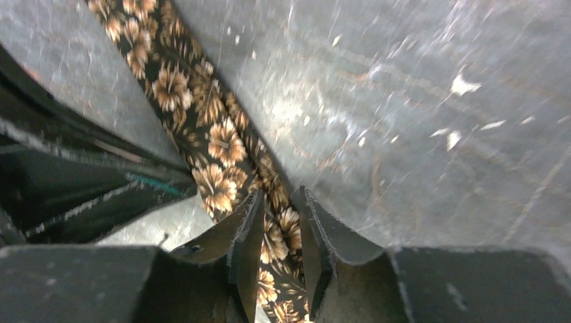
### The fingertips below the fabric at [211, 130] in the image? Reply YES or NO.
YES.

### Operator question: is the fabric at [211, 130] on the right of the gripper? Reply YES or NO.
NO.

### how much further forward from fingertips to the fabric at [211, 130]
The fingertips would draw even with the fabric at [211, 130] after a forward move of 4 centimeters.

